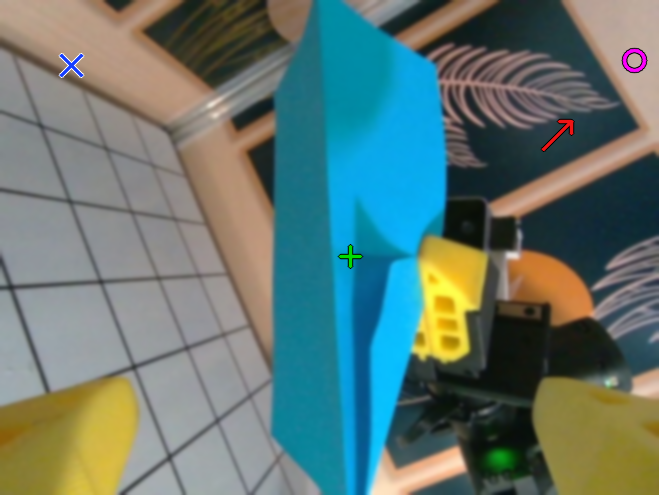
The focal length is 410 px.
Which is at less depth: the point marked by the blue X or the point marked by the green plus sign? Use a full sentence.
From the camera's viewpoint, the closer of the point marked by the blue X and the point marked by the green plus sign is the point marked by the green plus sign.
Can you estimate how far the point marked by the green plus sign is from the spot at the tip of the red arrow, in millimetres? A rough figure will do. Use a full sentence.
Measured point to point, the spot at the tip of the red arrow and the point marked by the green plus sign are 678 millimeters apart.
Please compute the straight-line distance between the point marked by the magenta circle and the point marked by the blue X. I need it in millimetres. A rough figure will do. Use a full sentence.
In the real scene, the point marked by the magenta circle and the point marked by the blue X are separated by 853 millimeters, point to point.
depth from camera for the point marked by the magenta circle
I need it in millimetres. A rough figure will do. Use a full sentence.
The range from the camera to the point marked by the magenta circle is 640 millimeters.
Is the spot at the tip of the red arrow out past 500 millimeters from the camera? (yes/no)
Yes
